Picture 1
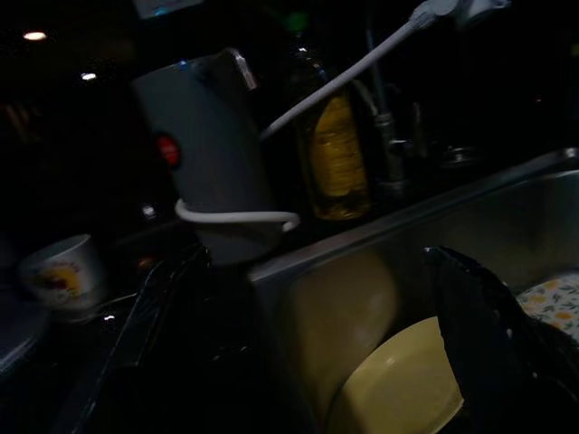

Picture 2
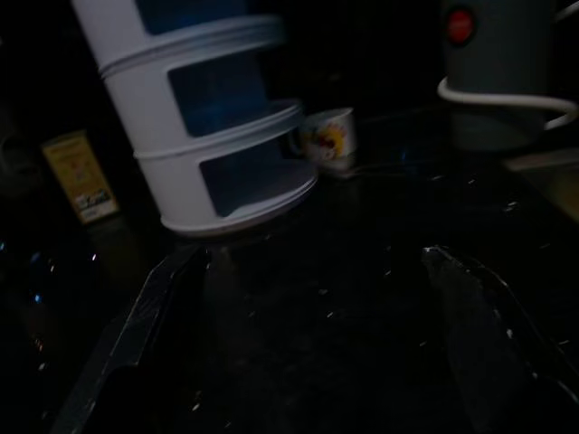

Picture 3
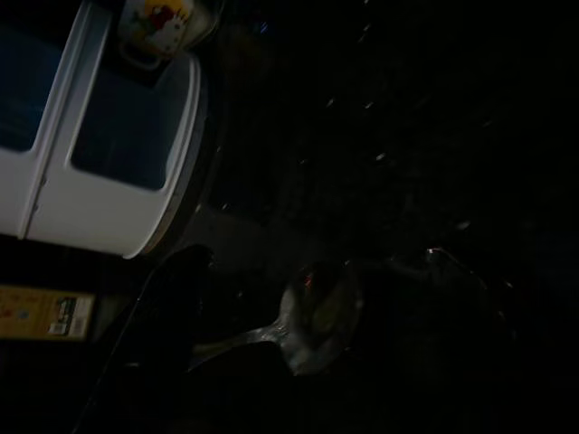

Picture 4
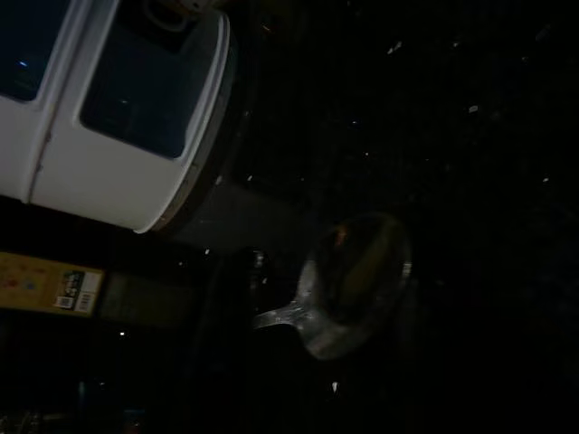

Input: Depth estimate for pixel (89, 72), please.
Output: It's 24.5 centimetres away.
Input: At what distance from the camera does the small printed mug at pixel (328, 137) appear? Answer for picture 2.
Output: Its depth is about 52.9 centimetres.
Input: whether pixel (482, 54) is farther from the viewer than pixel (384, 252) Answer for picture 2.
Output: yes
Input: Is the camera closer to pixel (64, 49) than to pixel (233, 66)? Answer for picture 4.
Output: yes
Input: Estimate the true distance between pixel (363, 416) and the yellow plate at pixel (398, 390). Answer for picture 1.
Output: Around 5.3 centimetres, point to point.
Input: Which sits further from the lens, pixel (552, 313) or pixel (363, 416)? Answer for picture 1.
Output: That's pixel (552, 313).
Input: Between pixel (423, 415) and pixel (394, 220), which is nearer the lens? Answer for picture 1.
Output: Pixel (423, 415) is the nearer one.
